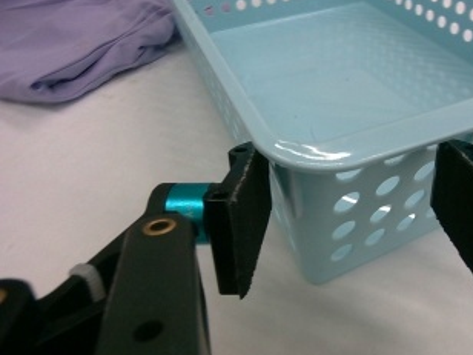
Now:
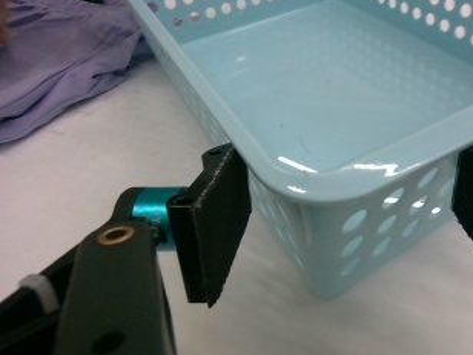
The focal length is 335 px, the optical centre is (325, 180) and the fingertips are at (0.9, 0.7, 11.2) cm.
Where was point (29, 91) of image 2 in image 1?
[83, 57]
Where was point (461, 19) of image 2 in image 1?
[470, 22]
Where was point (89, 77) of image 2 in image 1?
[136, 48]
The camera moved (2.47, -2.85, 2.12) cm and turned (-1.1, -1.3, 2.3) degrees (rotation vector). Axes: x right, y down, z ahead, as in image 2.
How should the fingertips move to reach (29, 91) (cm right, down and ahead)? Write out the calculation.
In image 1: (83, 57)
Lens distortion: small
Corrected for the turn = (83, 57) rotated by (1.1, 1.3, -2.3) degrees = (88, 61)
Parallax in x = 88 - 29 = 59 px
Pixels from centre = 88 - 325 = -237 px
Depth = (focal length × move right - pixels from centre × move ahead) / parallax = (335 × 2.47 - (-237) × 2.12) / 59 = (827.45 - (-502.44)) / 59 = 1329.89 / 59 = 22.5 cm
Right of the camera ≈ -20.0 cm
Down from the camera ≈ -6.1 cm
Offset = (right, down, depth) - fingertips = (-20.0, -6.1, 22.5) - (0.9, 0.7, 11.2) = (-20.9, -6.8, 11.3) cm
Between the fingers? no
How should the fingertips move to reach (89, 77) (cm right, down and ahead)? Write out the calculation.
In image 1: (136, 48)
Lens distortion: small
Corrected for the turn = (136, 48) rotated by (1.1, 1.3, -2.3) degrees = (139, 50)
Parallax in x = 139 - 89 = 50 px
Pixels from centre = 139 - 325 = -186 px
Depth = (focal length × move right - pixels from centre × move ahead) / parallax = (335 × 2.47 - (-186) × 2.12) / 50 = (827.45 - (-394.32)) / 50 = 1221.77 / 50 = 24.4 cm
Right of the camera = (x - centre x) × depth / focal length = (89 - 325) × 24.4 / 335 = -17.2 cm
Down from the camera = (y - centre y) × depth / focal length = (77 - 180) × 24.4 / 335 = -7.5 cm
Offset = (right, down, depth) - fingertips = (-17.2, -7.5, 24.4) - (0.9, 0.7, 11.2) = (-18.1, -8.2, 13.2) cm
Between the fingers? no
